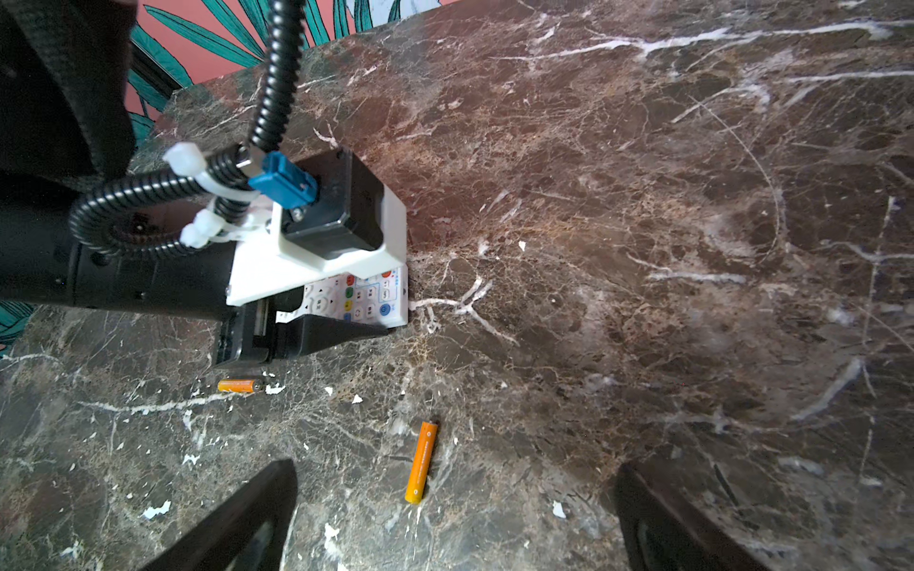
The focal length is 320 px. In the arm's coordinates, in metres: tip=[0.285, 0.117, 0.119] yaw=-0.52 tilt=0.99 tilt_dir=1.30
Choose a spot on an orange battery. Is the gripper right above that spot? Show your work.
Orange battery: pixel (430, 429)
Where the gripper would land: (517, 475)
Error right in the image ≈ -0.052 m
Error up in the image ≈ 0.026 m
Image right, in the arm's axes = (cos(yaw), sin(yaw)) = (cos(-0.52), sin(-0.52)) = (0.868, -0.497)
Image up, in the arm's axes = (-sin(yaw), cos(yaw)) = (0.497, 0.868)
Move = error right × image right + error up × image up = -0.052 × (0.868, -0.497) + 0.026 × (0.497, 0.868) = (-0.032, 0.048) m
New position = tip + move = (0.285, 0.117) + (-0.032, 0.048) = (0.253, 0.165) m
Distance to move = √((-0.032)² + 0.048²) = 0.058 m
Lined up (within 0.02 m)? 0.058 ≥ 0.02, so no
